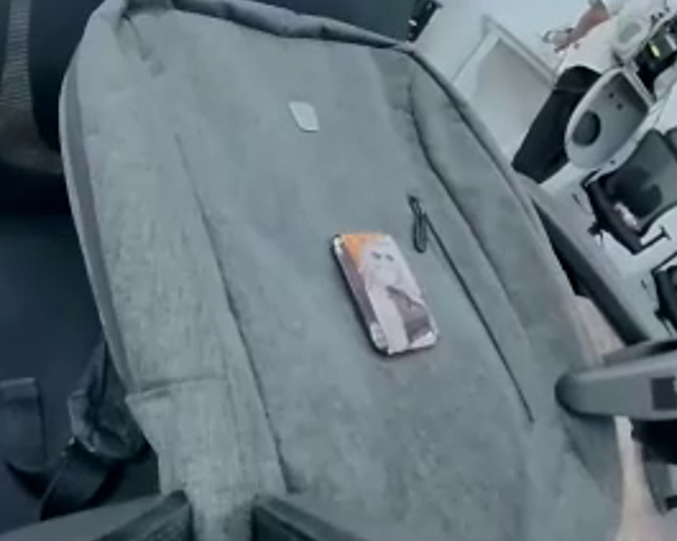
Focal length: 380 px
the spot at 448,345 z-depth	19.9 centimetres
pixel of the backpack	289,304
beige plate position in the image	not in this picture
